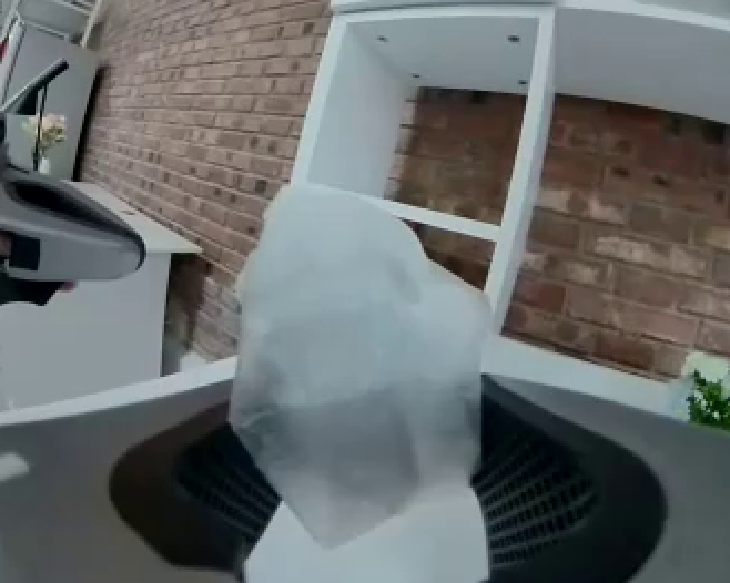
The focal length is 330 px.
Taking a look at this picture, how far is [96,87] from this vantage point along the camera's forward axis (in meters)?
1.554

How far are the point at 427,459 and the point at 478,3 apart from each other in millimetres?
415

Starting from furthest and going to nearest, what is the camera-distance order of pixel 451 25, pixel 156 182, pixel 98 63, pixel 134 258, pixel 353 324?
pixel 98 63 > pixel 156 182 > pixel 451 25 > pixel 134 258 > pixel 353 324

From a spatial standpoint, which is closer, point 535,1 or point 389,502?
point 389,502

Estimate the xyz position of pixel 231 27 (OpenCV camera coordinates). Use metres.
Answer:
(-0.482, -0.873, 0.884)

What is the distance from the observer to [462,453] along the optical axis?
0.090 m

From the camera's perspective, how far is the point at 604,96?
38.6 centimetres

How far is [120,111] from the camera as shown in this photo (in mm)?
1339

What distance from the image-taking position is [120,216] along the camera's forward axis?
3.561ft

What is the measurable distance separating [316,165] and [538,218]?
40.4 cm

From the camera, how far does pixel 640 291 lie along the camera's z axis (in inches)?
18.98

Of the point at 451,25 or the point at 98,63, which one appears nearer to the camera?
the point at 451,25

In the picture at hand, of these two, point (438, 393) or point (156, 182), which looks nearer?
point (438, 393)

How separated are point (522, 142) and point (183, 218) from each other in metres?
1.127

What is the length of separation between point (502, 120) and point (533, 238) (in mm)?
233

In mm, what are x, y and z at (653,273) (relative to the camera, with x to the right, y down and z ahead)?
(492, -6, 466)

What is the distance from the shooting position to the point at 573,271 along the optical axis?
0.534 m

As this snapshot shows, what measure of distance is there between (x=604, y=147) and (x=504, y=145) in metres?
0.184

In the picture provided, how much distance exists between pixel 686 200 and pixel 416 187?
1.679 feet

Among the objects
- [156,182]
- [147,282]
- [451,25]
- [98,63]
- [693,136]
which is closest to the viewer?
[451,25]

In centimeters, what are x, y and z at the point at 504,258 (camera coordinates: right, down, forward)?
(13.4, -2.9, 30.5)

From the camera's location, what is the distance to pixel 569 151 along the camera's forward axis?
1.638 feet

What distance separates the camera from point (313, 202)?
83 millimetres
